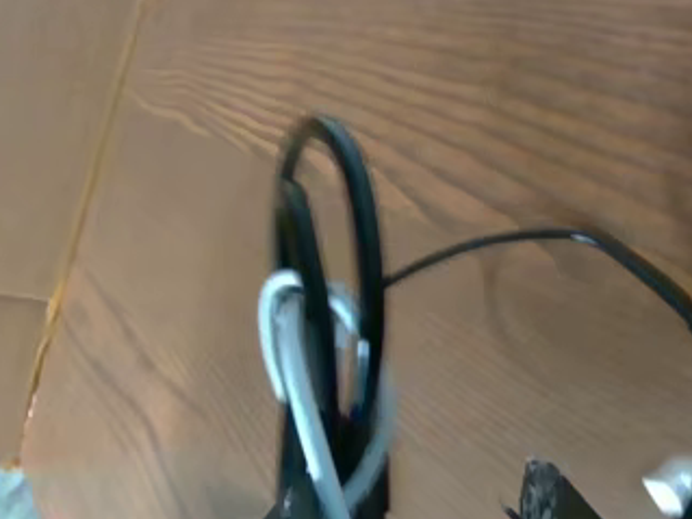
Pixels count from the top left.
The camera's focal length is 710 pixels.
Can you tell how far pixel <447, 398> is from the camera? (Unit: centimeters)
31.1 cm.
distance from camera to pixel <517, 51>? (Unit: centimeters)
31.9 cm.
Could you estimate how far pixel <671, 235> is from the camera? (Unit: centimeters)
23.8 cm.
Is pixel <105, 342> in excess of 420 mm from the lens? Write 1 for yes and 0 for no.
1
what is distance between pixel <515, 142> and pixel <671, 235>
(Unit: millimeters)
92 mm.
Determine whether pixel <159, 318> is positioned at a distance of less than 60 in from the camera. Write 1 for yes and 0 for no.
1
